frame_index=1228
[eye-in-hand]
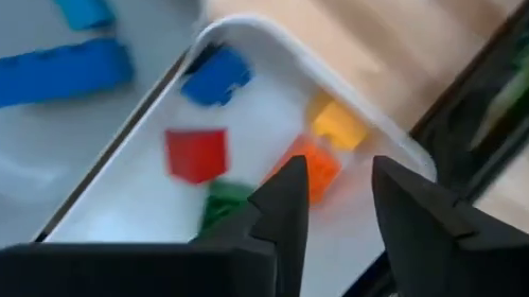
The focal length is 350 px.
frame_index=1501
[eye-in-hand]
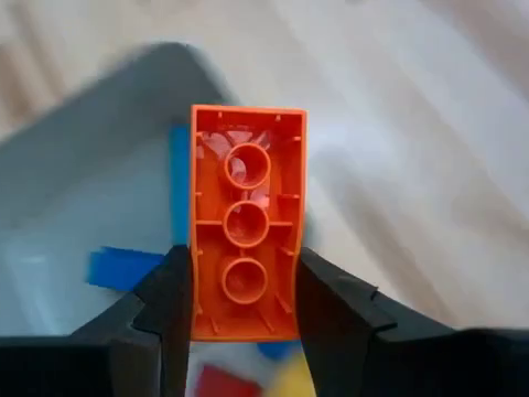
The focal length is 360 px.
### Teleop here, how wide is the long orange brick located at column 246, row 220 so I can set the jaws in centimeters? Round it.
Close to 3 centimeters.

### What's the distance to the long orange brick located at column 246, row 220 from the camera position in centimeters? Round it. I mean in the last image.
Roughly 10 centimeters.

